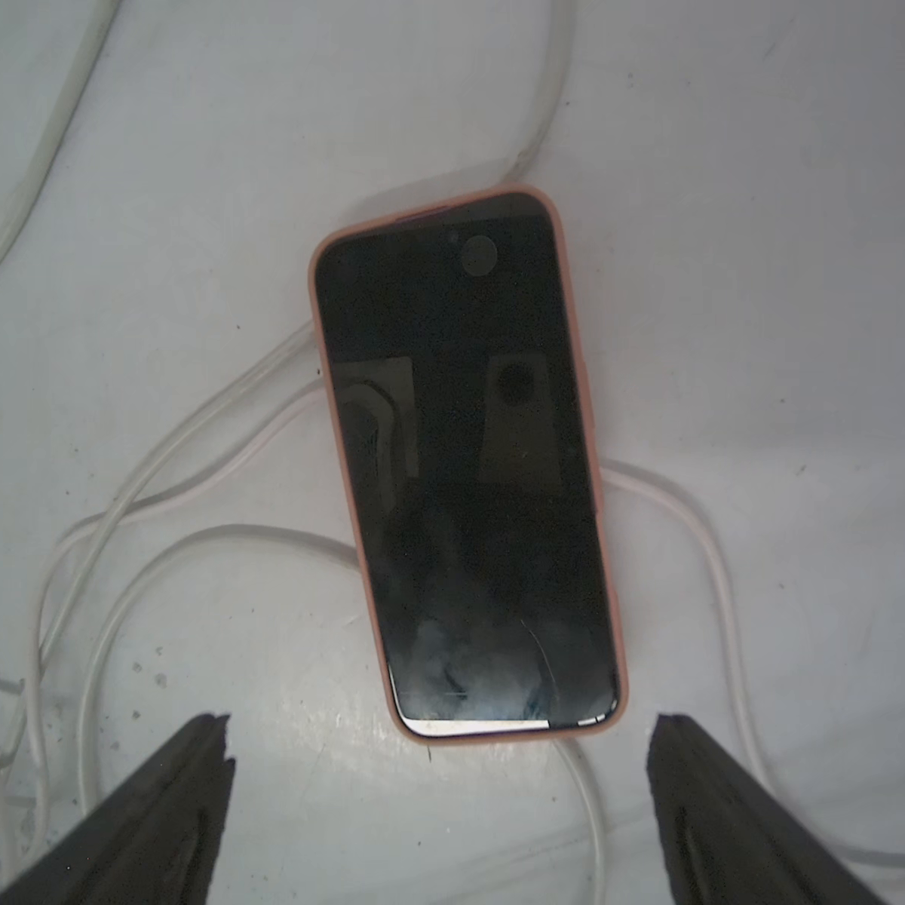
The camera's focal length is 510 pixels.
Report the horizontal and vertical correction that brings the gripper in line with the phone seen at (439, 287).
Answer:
left: 2 millimeters; up: 63 millimeters
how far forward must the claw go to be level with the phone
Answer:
85 millimeters
